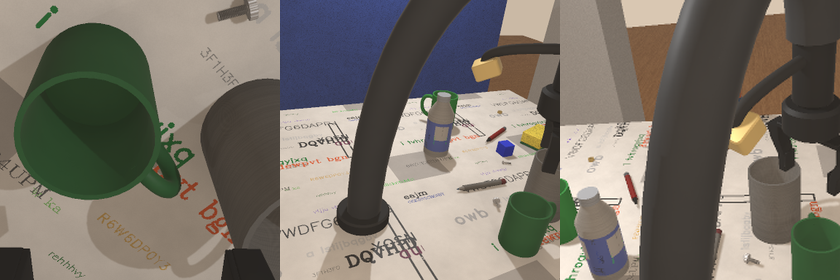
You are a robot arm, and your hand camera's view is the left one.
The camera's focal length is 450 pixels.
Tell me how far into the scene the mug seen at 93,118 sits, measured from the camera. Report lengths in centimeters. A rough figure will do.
29

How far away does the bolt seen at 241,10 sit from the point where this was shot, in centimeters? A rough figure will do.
26

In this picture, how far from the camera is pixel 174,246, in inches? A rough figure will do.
14

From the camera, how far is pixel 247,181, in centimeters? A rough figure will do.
22

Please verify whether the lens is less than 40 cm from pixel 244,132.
Yes.

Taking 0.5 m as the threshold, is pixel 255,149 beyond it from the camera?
No.

